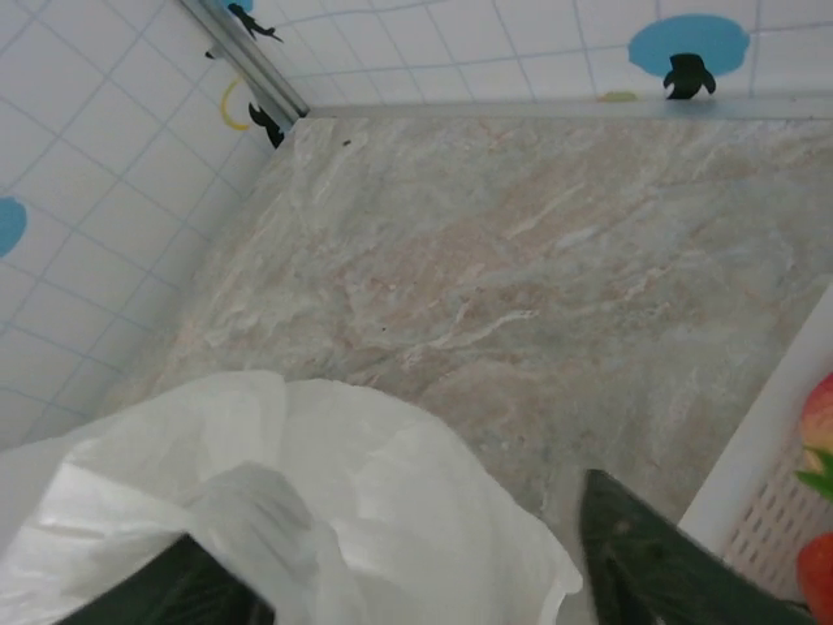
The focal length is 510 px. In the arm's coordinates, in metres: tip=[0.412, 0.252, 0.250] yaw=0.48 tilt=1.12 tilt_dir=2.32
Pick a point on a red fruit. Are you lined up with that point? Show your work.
Red fruit: at (814, 563)
Going straight down, the gripper lands at: (648, 598)
Offset right in the image ≈ 0.073 m
Offset up in the image ≈ 0.007 m
Image right, in the arm's axes = (cos(yaw), sin(yaw)) = (cos(0.48), sin(0.48)) = (0.887, 0.462)
Image up, in the arm's axes = (-sin(yaw), cos(yaw)) = (-0.462, 0.887)
Move = offset right × image right + offset up × image up = 0.073 × (0.887, 0.462) + 0.007 × (-0.462, 0.887) = (0.062, 0.040) m
Goal = tip + move = (0.412, 0.252) + (0.062, 0.040) = (0.474, 0.292) m
Length of the move = √(0.062² + 0.040²) = 0.074 m
Lined up (within 0.02 m)? 0.074 ≥ 0.02, so no
